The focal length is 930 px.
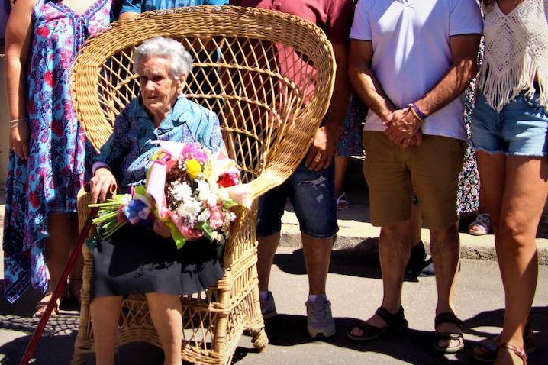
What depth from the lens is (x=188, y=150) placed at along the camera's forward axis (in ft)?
12.2

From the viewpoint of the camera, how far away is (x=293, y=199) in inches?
177

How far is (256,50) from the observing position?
4.54 metres

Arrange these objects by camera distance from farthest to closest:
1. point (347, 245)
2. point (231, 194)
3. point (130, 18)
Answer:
point (347, 245) → point (130, 18) → point (231, 194)

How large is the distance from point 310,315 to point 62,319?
130 cm

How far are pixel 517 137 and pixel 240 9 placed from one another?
1354 millimetres

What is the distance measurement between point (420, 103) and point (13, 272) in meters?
2.27

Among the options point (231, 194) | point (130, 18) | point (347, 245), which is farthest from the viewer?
point (347, 245)

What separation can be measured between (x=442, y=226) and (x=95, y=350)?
5.42ft

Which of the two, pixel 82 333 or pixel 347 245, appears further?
pixel 347 245

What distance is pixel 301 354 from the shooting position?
175 inches

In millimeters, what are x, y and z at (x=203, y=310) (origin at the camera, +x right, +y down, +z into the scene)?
(-301, 540, 3978)

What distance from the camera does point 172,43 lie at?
3925mm

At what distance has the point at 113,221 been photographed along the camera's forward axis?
381 centimetres

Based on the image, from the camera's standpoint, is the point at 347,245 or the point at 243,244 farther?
the point at 347,245

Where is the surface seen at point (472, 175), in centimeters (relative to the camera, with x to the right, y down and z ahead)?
(114, -5, 546)

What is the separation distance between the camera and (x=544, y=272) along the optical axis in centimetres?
567

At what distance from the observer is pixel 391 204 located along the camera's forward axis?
14.6 feet

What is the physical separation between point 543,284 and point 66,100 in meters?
2.88

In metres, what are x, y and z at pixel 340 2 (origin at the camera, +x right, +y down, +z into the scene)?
(0.32, -0.85, 4.39)

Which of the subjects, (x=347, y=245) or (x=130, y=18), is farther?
(x=347, y=245)

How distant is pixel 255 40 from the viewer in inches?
176

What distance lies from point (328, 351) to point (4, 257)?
5.63 feet
